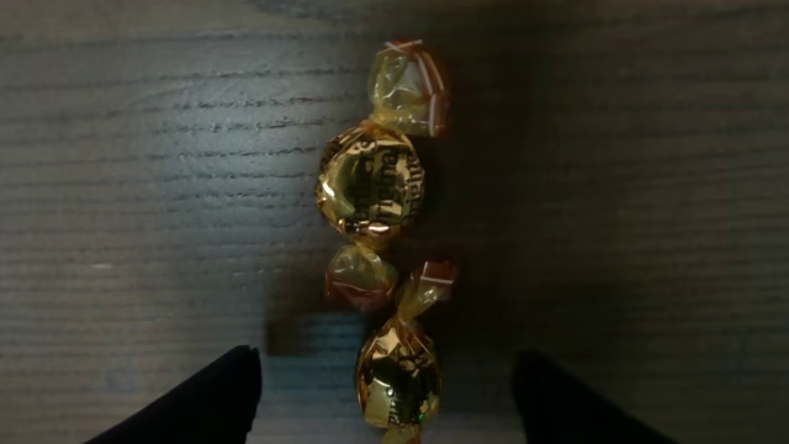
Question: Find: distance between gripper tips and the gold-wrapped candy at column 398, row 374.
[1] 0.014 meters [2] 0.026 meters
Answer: [1] 0.014 meters

